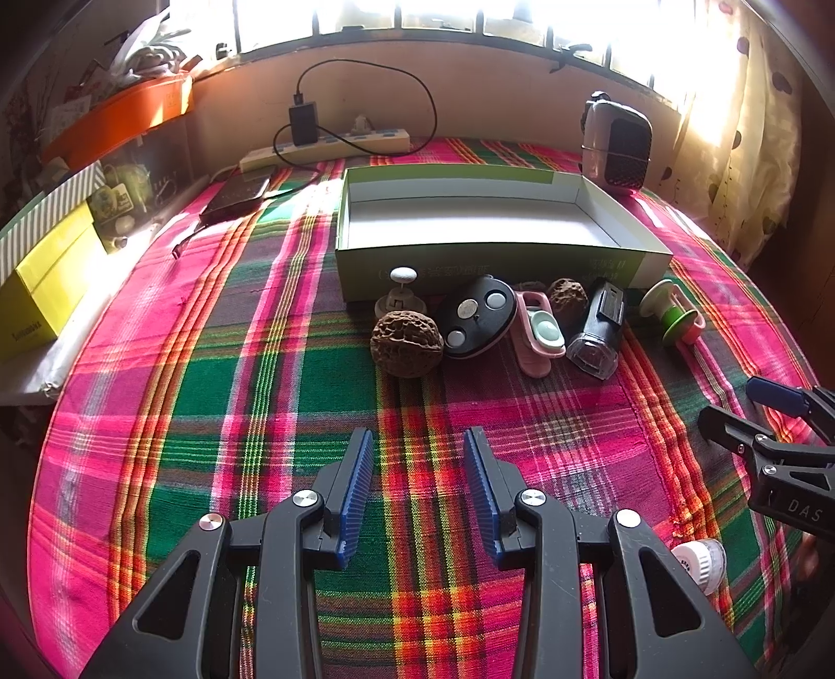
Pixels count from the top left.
(1) Please provide the camera-relative position of the power strip as an (x, y, z) triple in cm, using the convention x right, y down, z forward.
Solution: (-12.5, -29.3, 37.5)
(2) Find the walnut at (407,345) in the camera frame (x right, y down, z forward) and report its coordinates in cm.
Solution: (-0.4, -0.4, 13.2)
